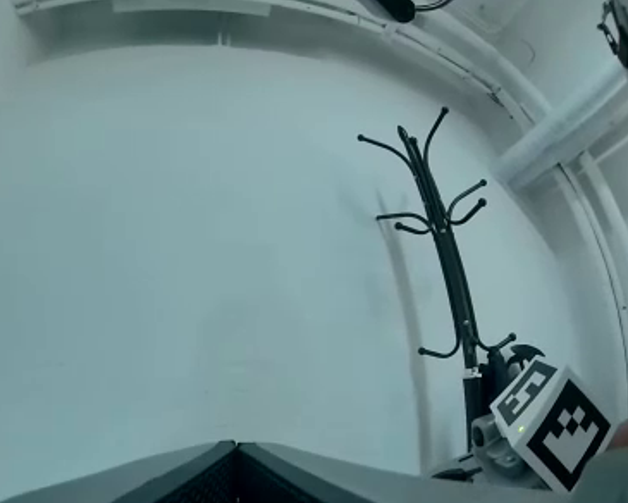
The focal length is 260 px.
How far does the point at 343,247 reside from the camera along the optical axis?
82.5cm

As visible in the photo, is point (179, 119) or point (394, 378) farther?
point (179, 119)

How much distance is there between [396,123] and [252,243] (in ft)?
3.678

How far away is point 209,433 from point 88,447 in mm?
283

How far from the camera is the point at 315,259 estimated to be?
762mm

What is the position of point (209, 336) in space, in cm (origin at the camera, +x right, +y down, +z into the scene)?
(-23.9, 19.3, 54.1)

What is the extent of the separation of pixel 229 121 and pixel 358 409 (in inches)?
40.84

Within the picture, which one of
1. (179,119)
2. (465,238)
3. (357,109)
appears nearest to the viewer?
(179,119)

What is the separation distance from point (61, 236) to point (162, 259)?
308 mm

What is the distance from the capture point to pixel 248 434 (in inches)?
18.43

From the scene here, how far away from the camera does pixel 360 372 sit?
2.144ft

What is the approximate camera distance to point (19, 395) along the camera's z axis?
0.278 meters

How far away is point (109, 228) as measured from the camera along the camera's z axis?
56.6 centimetres

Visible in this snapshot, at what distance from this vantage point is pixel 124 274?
0.526 meters

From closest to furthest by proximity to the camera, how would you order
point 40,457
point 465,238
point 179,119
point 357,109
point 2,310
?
point 40,457 < point 2,310 < point 179,119 < point 465,238 < point 357,109

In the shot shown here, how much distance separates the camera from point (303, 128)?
1051 millimetres

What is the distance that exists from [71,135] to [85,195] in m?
0.327

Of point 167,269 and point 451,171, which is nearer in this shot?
point 167,269

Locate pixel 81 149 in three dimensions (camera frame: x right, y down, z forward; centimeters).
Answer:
(-72.7, -39.9, 65.1)

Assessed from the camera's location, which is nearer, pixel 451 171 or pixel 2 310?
pixel 2 310

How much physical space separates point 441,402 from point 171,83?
155.1 cm

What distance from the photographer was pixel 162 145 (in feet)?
2.509

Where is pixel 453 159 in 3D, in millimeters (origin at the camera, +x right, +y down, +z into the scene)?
(781, -528, 1470)
